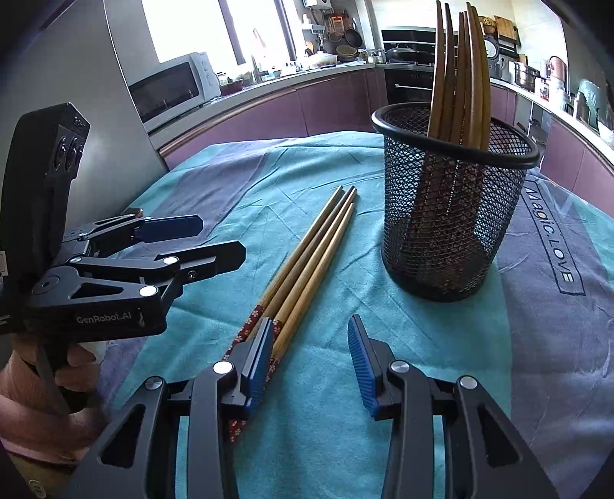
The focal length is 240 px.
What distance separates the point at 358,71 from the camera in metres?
1.341

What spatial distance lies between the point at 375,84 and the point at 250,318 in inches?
94.33

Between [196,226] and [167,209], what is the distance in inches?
6.26

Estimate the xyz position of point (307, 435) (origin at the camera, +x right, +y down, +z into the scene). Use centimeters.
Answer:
(-0.1, 8.4, 9.5)

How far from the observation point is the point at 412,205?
101 millimetres

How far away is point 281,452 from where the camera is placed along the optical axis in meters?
0.090

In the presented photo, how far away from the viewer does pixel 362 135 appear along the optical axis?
0.286 meters

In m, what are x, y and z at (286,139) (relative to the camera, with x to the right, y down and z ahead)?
(-0.039, -0.219, 0.365)

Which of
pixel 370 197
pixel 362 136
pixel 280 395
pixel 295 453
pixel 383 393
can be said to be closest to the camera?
pixel 383 393

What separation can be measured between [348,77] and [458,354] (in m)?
1.784

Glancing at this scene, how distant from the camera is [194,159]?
415mm

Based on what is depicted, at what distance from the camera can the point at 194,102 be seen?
25.78 inches

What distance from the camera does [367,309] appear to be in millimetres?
135

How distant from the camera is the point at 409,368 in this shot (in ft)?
0.244

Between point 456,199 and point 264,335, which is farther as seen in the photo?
point 264,335

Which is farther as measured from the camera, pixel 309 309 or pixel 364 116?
pixel 364 116

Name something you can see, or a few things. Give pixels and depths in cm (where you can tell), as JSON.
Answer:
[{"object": "microwave", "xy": [173, 90], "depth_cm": 56.5}, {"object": "mesh cup", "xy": [453, 200]}, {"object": "chopsticks", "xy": [311, 261], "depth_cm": 16.2}]

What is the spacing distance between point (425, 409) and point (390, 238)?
10.0 centimetres
